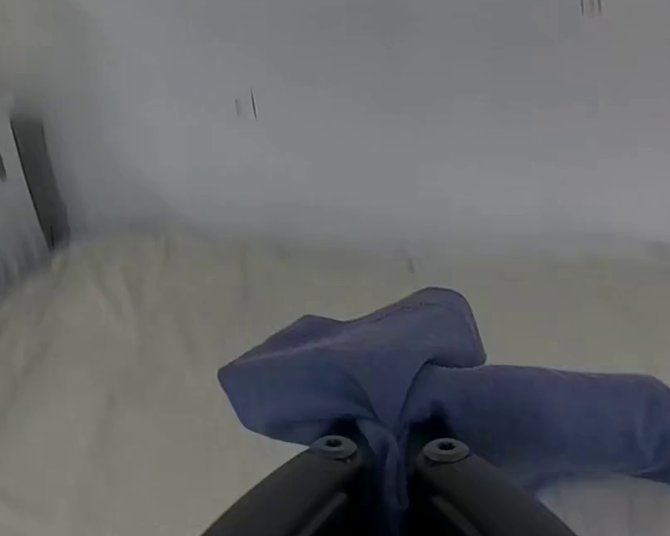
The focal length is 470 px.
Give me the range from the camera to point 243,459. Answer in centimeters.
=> It's roughly 50.3 cm from the lens.
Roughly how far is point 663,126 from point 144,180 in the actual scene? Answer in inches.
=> I get 43.8 in.
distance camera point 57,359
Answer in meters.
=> Depth: 0.649 m.
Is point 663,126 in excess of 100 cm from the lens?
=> no
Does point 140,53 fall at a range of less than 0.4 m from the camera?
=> no
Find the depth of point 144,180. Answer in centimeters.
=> Its depth is about 106.2 cm.
